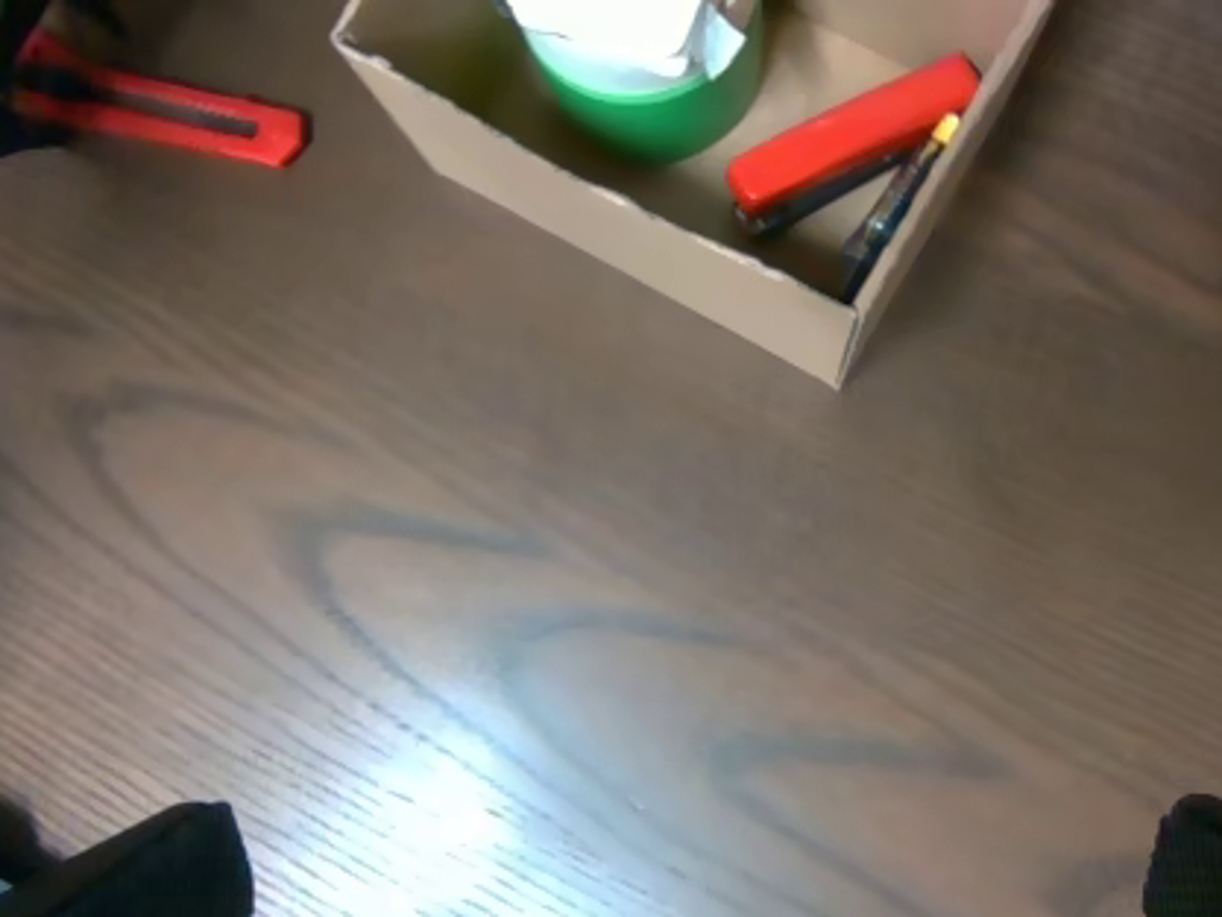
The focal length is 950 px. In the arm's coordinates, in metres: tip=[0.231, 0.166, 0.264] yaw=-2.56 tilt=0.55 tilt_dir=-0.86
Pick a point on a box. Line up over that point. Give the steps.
Box: pixel (616, 224)
Spot straight below the gripper: (751, 695)
Offset right in the picture ≈ -0.042 m
Offset up in the picture ≈ 0.157 m
Picture right, in the arm's axes = (cos(yaw), sin(yaw)) = (cos(-2.56), sin(-2.56)) = (-0.836, -0.549)
Picture up, in the arm's axes = (-sin(yaw), cos(yaw)) = (0.549, -0.836)
Move = offset right * picture right + offset up * picture up = -0.042 * (-0.836, -0.549) + 0.157 * (0.549, -0.836) = (0.121, -0.108) m
New position = tip + move = (0.231, 0.166) + (0.121, -0.108) = (0.352, 0.058) m
Length of the move = sqrt(0.121^2 + (-0.108)^2) = 0.162 m
Lined up to begin with (within 0.02 m)? 0.162 >= 0.02, so no
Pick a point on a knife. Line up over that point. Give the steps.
Knife: pixel (177, 121)
Spot straight below the gripper: (751, 695)
Offset right in the picture ≈ -0.242 m
Offset up in the picture ≈ 0.238 m
Picture right, in the arm's axes = (cos(yaw), sin(yaw)) = (cos(-2.56), sin(-2.56)) = (-0.836, -0.549)
Picture up, in the arm's axes = (-sin(yaw), cos(yaw)) = (0.549, -0.836)
Move = offset right * picture right + offset up * picture up = -0.242 * (-0.836, -0.549) + 0.238 * (0.549, -0.836) = (0.333, -0.066) m
New position = tip + move = (0.231, 0.166) + (0.333, -0.066) = (0.564, 0.100) m
Length of the move = sqrt(0.333^2 + (-0.066)^2) = 0.339 m
Lined up to begin with (within 0.02 m)? 0.339 >= 0.02, so no
